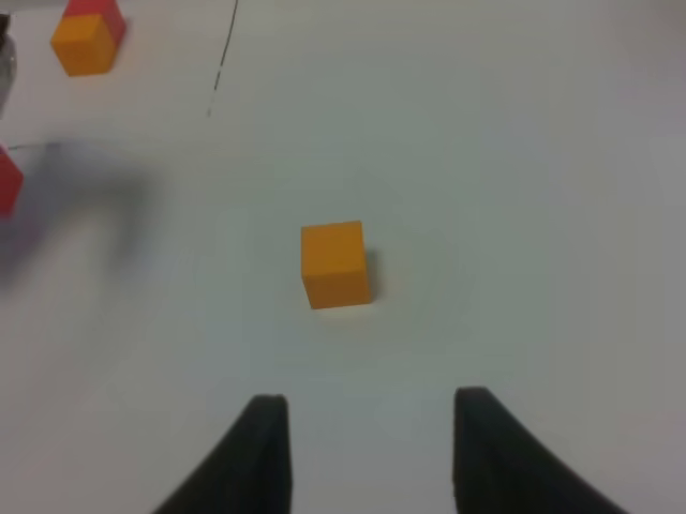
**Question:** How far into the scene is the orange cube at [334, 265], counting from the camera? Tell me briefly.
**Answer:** The orange cube at [334, 265] has a depth from the camera of 39.0 cm.

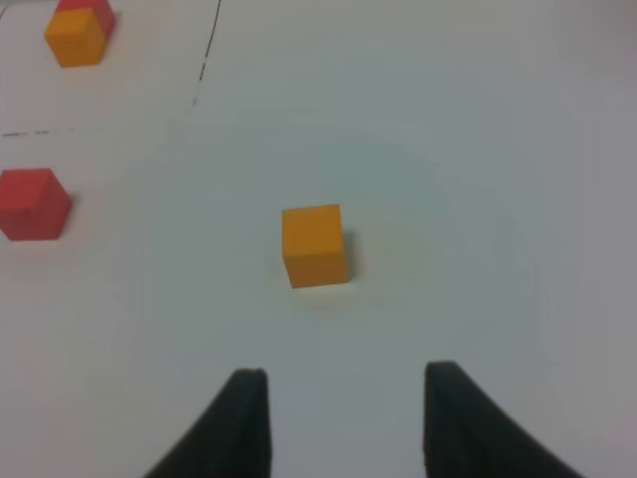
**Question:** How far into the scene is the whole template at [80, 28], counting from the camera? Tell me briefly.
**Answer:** The whole template at [80, 28] has a depth from the camera of 59.2 cm.

